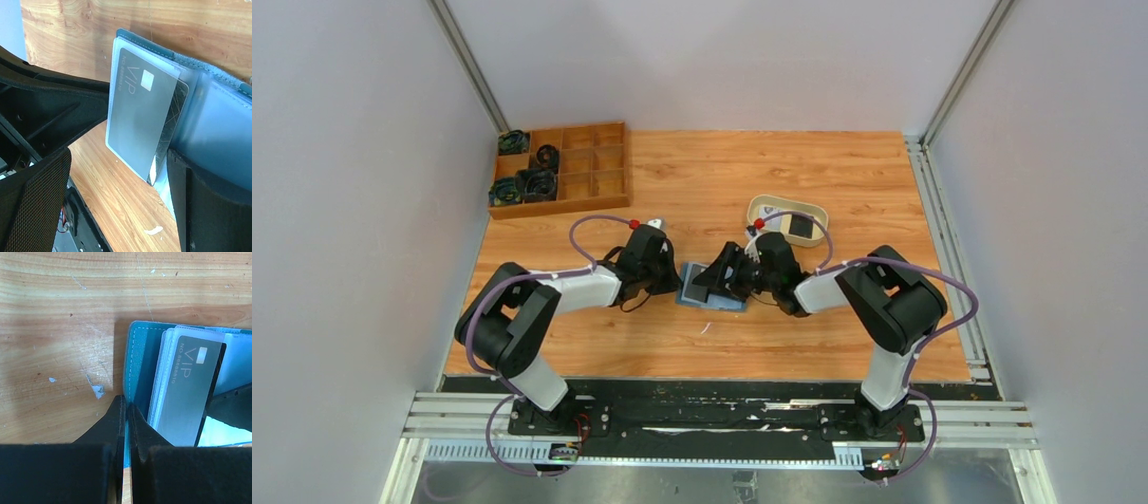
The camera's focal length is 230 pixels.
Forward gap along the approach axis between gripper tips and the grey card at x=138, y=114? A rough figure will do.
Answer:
17 millimeters
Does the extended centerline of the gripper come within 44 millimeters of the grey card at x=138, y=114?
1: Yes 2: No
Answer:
1
